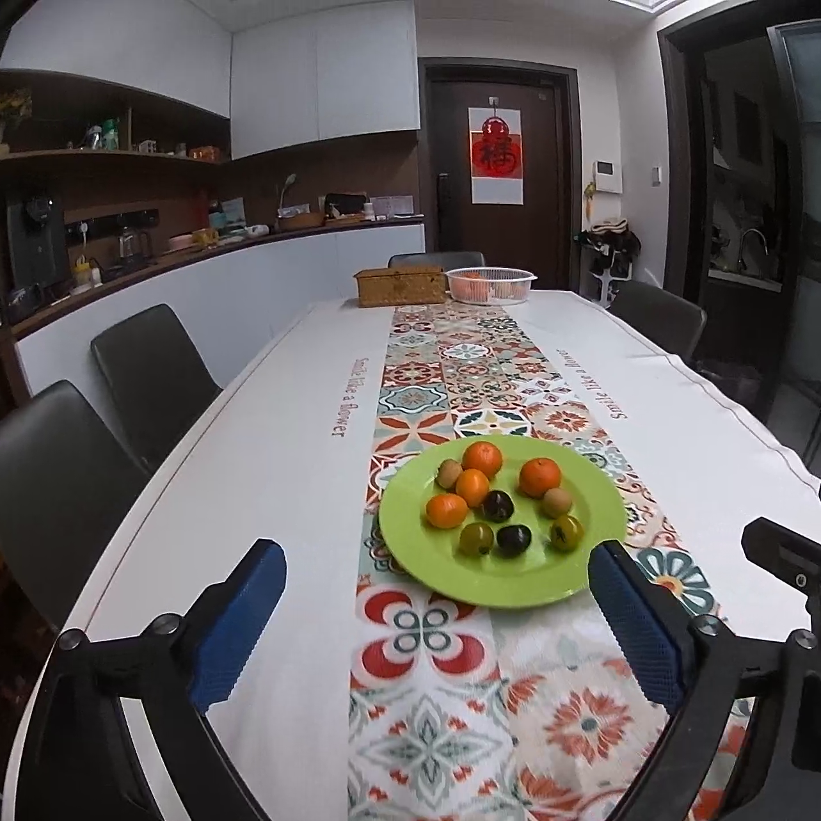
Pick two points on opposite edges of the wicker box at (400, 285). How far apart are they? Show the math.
True span ~ 25.6 cm
Edge pixels: (357, 288), (445, 283)
Span in pixels = sqrt((445 - 357)**2 + (288 - 283)**2) = 88 px
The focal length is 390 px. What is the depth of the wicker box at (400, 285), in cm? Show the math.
Depth = focal length * true span / span in pixels = 390 * 25.6 / 88 = 113.5 cm
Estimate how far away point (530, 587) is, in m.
0.270
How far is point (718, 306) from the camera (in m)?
1.752
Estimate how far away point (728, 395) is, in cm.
185.2
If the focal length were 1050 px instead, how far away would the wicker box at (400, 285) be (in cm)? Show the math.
Depth = focal length * true span / span in pixels = 1050 * 25.6 / 88 = 305.5 cm
